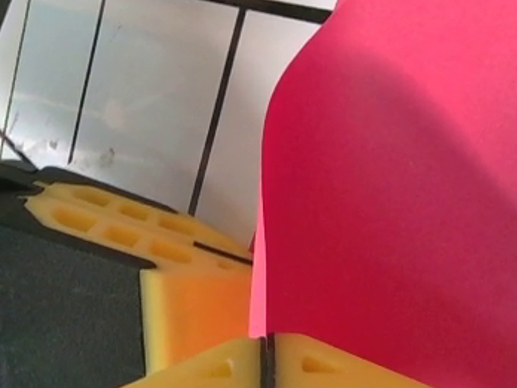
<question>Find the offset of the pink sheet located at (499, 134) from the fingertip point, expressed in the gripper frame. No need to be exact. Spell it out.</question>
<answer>right four centimetres, up three centimetres, forward three centimetres</answer>
